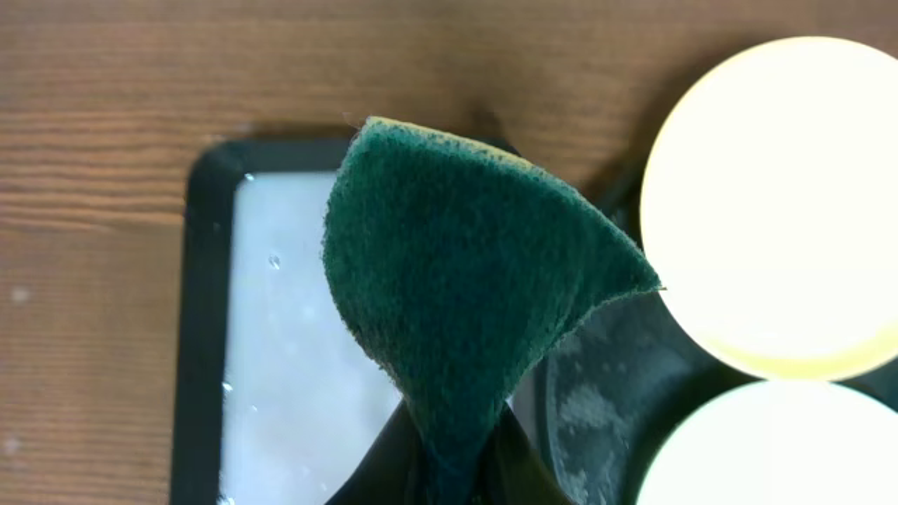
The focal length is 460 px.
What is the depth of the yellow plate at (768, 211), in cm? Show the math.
Physical size ≈ 18.1 cm
Edge pixels: (769, 44), (769, 378)
Size in the image = 378 - 44 = 334 px
Distance from the camera = focal length × physical size / size in the image = 460 × 18.1 / 334 = 24.9 cm
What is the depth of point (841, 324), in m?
0.262
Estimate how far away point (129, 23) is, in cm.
30.5
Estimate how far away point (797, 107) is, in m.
0.260
